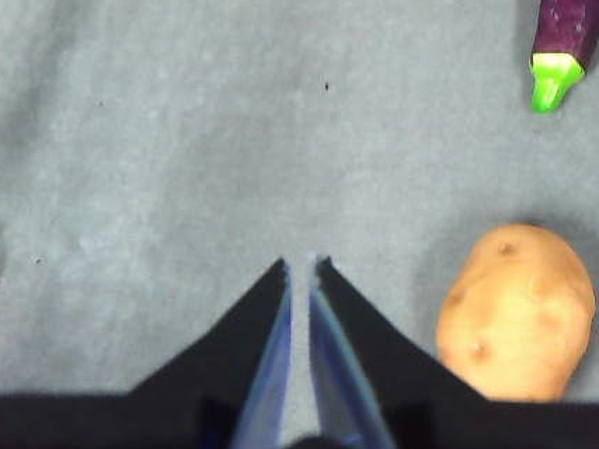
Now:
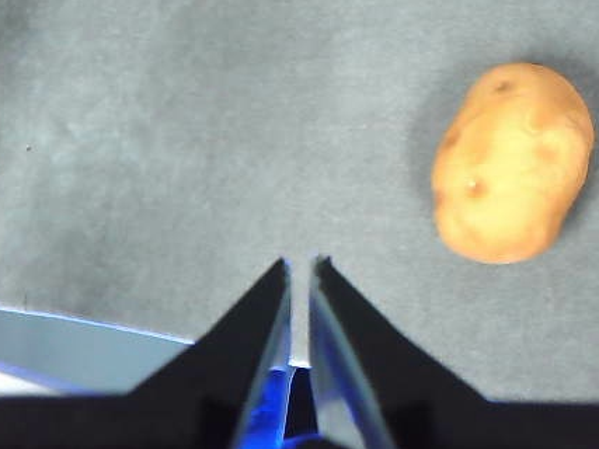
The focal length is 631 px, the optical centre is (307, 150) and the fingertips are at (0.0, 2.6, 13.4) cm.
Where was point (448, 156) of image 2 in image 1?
[452, 314]
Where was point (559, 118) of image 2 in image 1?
[561, 286]
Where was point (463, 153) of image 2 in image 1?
[467, 314]
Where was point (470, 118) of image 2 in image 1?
[475, 278]
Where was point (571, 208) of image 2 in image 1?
[573, 374]
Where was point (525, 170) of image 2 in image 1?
[528, 337]
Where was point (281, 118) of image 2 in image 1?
[289, 251]
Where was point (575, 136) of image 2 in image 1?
[577, 305]
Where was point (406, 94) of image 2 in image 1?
[412, 239]
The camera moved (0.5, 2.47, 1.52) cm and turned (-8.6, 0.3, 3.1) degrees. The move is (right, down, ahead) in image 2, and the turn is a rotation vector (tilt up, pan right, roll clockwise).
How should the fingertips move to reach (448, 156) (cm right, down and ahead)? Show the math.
Same point in image 1: (452, 314)
Lens distortion: small
With the camera's turn undone = (452, 314) rotated by (8.6, -0.3, -3.1) degrees = (451, 208)
Parallax in y = 208 − 156 = 52 px
Pixels from centre = 208 − 150 = 58 px
Depth = (focal length × move down − pixels from centre × move ahead) / parallax = (631 × 2.47 − 58 × 1.52) / 52 = (1558.57 − 88.16) / 52 = 1470.41 / 52 = 28.3 cm
Right of the camera = (x − centre x) × depth / focal length = (448 − 307) × 28.3 / 631 = 6.3 cm
Down from the camera = (y − centre y) × depth / focal length = (156 − 150) × 28.3 / 631 = 0.3 cm
Offset = (right, down, depth) − fingertips = (6.3, 0.3, 28.3) − (0.0, 2.6, 13.4) = (6.3, -2.3, 14.9) cm
Between the fingers? no
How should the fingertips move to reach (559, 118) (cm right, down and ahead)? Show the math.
Same point in image 1: (561, 286)
Lens distortion: small
With the camera's turn undone = (561, 286) rotated by (8.6, -0.3, -3.1) degrees = (557, 176)
Parallax in y = 176 − 118 = 58 px
Pixels from centre = 176 − 150 = 26 px
Depth = (focal length × move down − pixels from centre × move ahead) / parallax = (631 × 2.47 − 26 × 1.52) / 58 = (1558.57 − 39.52) / 58 = 1519.05 / 58 = 26.2 cm
Right of the camera = (x − centre x) × depth / focal length = (559 − 307) × 26.2 / 631 = 10.5 cm
Down from the camera = (y − centre y) × depth / focal length = (118 − 150) × 26.2 / 631 = -1.3 cm
Offset = (right, down, depth) − fingertips = (10.5, -1.3, 26.2) − (0.0, 2.6, 13.4) = (10.5, -3.9, 12.8) cm
Between the fingers? no
